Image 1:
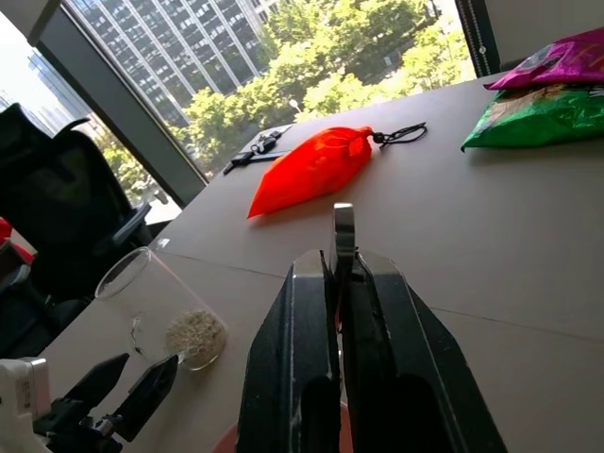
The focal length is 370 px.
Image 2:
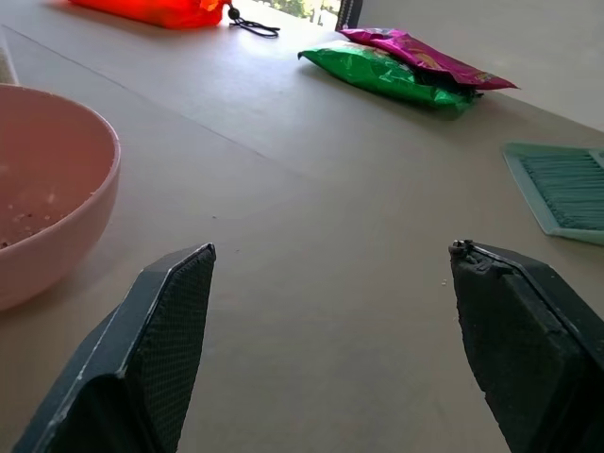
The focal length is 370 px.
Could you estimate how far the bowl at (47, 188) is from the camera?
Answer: 19.4cm.
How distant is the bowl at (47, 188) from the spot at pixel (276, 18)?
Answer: 49.5cm.
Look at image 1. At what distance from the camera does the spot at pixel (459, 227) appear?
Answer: 34.5cm.
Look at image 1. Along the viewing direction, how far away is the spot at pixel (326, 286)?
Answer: 7.6cm.
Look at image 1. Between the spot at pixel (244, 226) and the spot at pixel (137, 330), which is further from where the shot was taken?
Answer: The spot at pixel (244, 226).
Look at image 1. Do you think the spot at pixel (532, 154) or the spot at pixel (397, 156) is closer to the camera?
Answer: The spot at pixel (532, 154).
